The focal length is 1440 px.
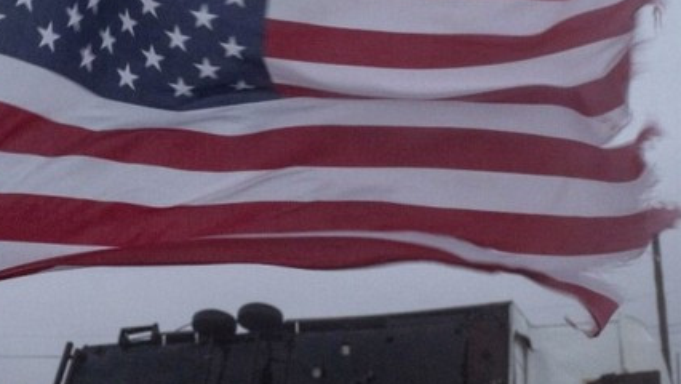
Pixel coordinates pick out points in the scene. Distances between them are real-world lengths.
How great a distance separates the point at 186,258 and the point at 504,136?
5.94ft

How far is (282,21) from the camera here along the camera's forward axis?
6.99 m

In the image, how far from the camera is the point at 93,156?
6287mm

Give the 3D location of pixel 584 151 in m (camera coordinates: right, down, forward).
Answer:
(1.21, -0.20, 7.32)

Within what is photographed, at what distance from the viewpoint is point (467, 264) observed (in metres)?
6.97

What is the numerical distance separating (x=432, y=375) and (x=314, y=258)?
25.2ft

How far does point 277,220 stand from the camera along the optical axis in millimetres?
6620

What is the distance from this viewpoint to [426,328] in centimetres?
1444

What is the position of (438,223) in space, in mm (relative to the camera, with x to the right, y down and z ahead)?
(464, 147, 6899)

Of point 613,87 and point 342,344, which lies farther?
point 342,344

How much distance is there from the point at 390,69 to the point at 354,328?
26.3ft

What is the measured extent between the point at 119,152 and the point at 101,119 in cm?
17

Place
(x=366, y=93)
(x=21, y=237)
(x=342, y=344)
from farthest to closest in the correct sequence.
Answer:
1. (x=342, y=344)
2. (x=366, y=93)
3. (x=21, y=237)

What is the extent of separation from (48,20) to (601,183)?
114 inches

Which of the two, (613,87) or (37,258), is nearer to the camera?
(37,258)

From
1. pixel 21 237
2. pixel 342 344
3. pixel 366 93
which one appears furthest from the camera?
pixel 342 344

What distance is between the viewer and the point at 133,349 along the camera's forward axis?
1594 centimetres

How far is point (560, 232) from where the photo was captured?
279 inches

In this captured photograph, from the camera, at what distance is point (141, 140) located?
646 centimetres

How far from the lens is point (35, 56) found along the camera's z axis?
6.09 meters

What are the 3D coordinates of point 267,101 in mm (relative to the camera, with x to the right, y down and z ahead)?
(-344, -428, 6837)

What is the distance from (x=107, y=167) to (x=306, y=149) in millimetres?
1036

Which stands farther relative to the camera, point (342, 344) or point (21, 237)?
point (342, 344)
